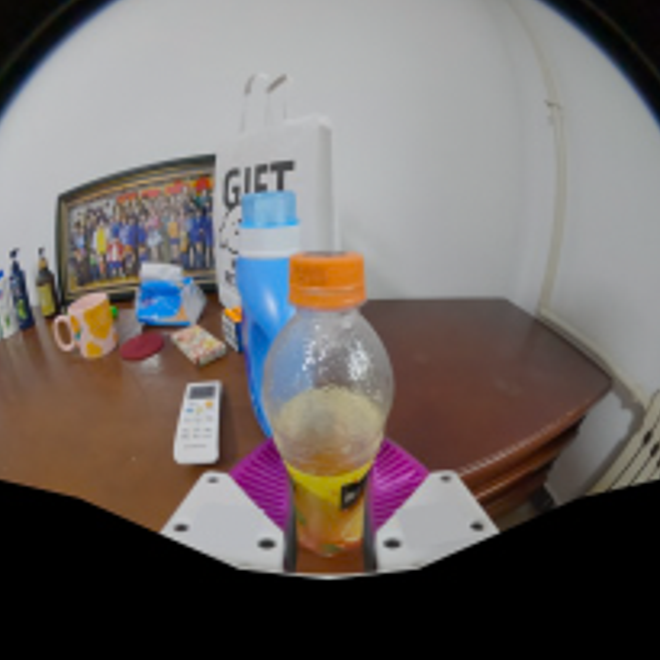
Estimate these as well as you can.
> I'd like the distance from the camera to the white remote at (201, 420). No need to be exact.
28 cm
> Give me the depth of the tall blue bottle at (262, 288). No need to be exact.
23 cm
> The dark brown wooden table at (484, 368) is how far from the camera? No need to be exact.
49 cm
